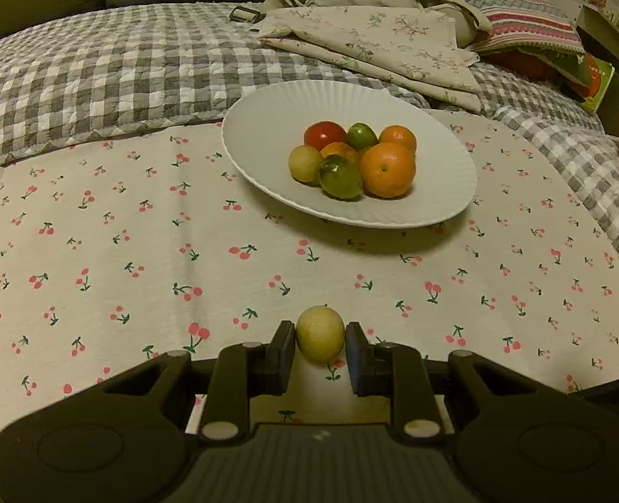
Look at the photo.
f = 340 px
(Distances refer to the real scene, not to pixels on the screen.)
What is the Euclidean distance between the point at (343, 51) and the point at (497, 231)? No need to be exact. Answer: 10 inches.
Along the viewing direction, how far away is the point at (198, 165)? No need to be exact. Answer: 11 inches.
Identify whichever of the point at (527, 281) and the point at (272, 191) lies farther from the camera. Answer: The point at (527, 281).
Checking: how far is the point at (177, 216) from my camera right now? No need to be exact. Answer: 9 inches.
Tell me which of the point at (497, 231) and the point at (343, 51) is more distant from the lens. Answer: The point at (343, 51).
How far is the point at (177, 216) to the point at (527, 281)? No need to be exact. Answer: 11 inches.
